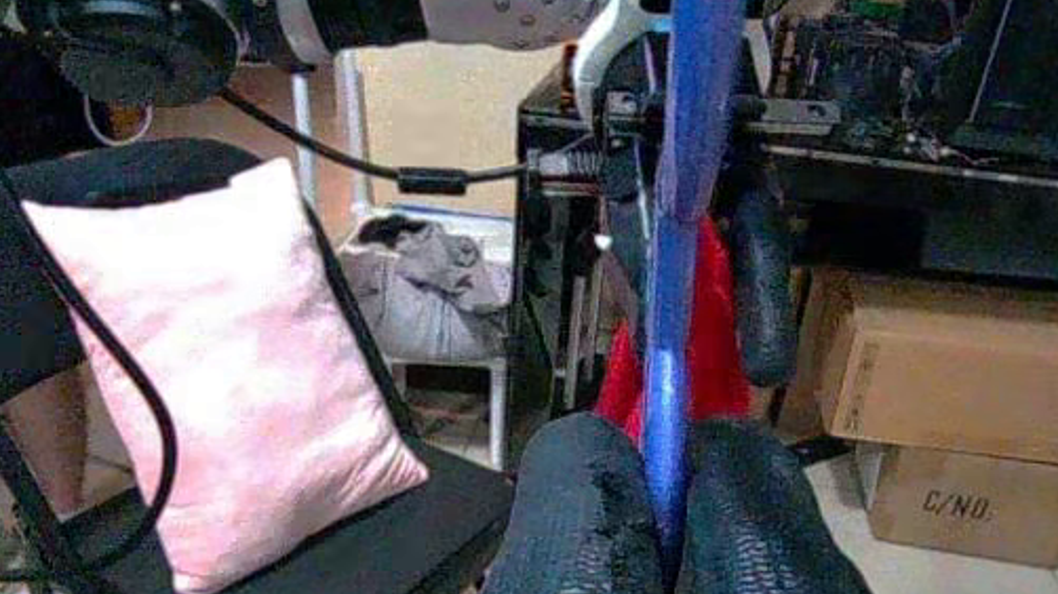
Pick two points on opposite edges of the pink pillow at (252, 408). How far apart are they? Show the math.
True size ≈ 35.0 cm
Edges: (173, 203), (304, 539)
Apparent size = sqrt((304 - 173)^2 + (539 - 203)^2) = 361 px
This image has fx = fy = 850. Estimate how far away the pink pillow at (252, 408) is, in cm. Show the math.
Distance = focal length * true size / apparent size = 850 * 35.0 / 361 = 82.4 cm
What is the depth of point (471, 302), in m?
1.376
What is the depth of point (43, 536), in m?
0.771
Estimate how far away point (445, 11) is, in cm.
30.7
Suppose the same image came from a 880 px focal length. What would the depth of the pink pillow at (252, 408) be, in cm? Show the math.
Distance = focal length * true size / apparent size = 880 * 35.0 / 361 = 85.3 cm
